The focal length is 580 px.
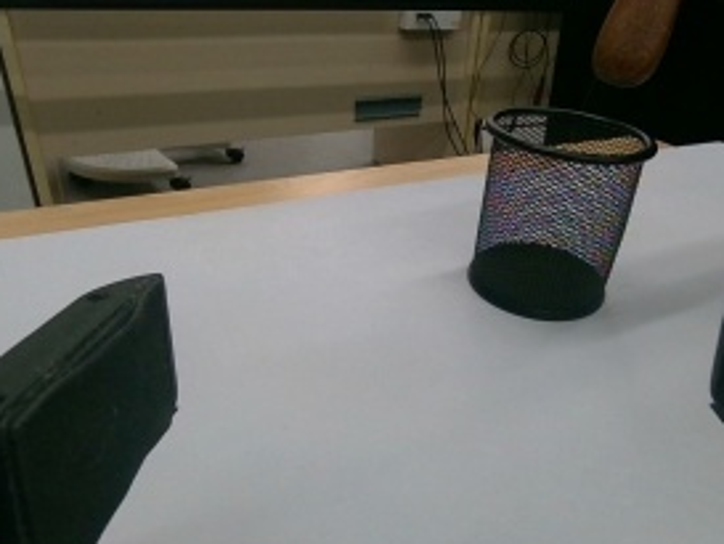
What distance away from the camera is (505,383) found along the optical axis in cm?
27.4

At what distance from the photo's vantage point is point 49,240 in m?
0.38

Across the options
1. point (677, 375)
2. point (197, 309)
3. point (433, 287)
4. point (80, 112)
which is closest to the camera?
point (677, 375)

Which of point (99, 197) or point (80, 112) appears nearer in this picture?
point (80, 112)

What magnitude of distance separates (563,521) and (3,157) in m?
1.37

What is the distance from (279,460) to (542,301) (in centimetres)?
16.9

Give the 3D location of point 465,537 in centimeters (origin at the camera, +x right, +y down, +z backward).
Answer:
(3.6, 9.3, -20.2)

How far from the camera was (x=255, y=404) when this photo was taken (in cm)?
25.6

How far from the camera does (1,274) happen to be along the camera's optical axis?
338 millimetres

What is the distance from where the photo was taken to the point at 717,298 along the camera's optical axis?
1.145ft

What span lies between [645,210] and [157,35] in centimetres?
117.3

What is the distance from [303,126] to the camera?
1.55 m

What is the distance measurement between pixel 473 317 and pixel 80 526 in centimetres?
27.1

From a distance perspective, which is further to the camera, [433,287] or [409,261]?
[409,261]

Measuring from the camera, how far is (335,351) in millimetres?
289

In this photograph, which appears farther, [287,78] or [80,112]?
[287,78]

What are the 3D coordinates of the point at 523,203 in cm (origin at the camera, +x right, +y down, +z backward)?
(8.5, -3.6, -29.7)

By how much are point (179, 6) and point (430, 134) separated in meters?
0.97

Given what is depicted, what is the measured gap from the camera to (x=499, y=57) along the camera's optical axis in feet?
5.46

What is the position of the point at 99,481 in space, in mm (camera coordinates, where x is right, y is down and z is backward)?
(-32, 26, -72)

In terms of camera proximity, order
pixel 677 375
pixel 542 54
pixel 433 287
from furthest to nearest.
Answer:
1. pixel 542 54
2. pixel 433 287
3. pixel 677 375

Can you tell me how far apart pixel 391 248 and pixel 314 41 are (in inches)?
47.40

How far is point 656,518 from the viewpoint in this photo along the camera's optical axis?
211 mm
